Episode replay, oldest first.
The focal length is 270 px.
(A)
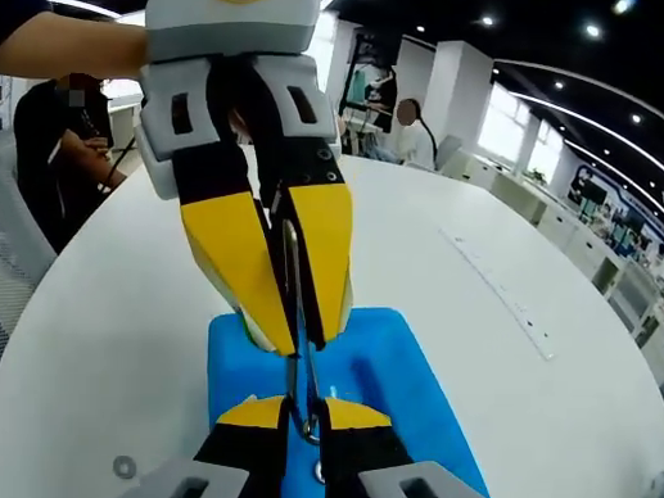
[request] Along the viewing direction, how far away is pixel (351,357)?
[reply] I'd say 0.190m.
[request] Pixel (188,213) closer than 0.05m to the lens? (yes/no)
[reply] no
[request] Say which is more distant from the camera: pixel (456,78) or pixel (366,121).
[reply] Pixel (456,78) is further away.
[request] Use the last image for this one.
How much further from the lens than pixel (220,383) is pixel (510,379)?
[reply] My estimate is 0.088m.
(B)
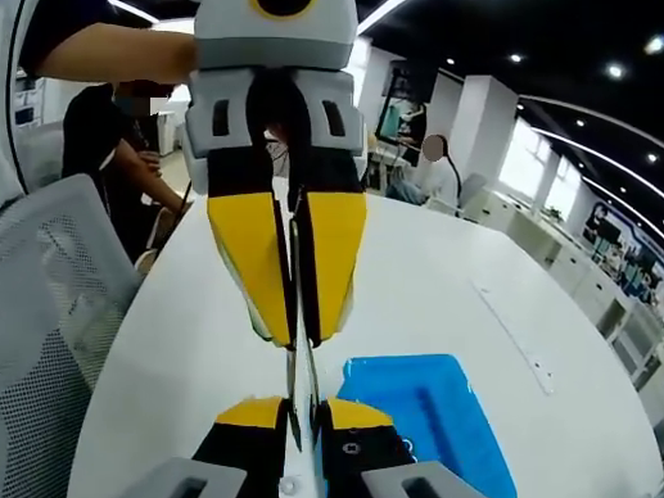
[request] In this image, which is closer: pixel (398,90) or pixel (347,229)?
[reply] I'd say pixel (347,229).
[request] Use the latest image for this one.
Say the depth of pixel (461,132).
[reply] Looks like 3.735m.
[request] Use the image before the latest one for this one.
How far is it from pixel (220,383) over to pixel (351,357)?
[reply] That's roughly 0.101m.
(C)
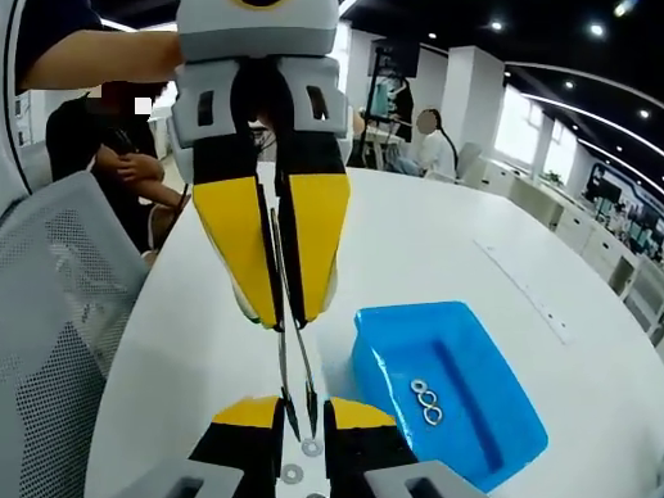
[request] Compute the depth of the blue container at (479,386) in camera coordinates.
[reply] Roughly 0.200m from the viewpoint.
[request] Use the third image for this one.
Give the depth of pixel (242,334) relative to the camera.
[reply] Depth: 0.238m.
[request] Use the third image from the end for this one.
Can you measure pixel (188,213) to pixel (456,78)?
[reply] Somewhere around 4.445m.
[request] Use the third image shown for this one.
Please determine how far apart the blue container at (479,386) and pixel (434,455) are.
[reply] Straight line: 0.078m.
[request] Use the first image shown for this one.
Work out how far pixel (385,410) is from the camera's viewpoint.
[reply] About 0.159m from the camera.
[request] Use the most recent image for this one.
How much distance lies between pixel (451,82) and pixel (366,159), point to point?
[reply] Approximately 2.723m.
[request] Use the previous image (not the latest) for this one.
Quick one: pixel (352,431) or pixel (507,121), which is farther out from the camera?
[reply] I think pixel (507,121).
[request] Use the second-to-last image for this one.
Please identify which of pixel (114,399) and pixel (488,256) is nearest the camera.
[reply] Looks like pixel (114,399).
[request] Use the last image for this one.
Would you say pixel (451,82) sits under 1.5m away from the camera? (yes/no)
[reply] no
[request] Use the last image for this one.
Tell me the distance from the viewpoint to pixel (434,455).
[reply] 0.155m, roughly.
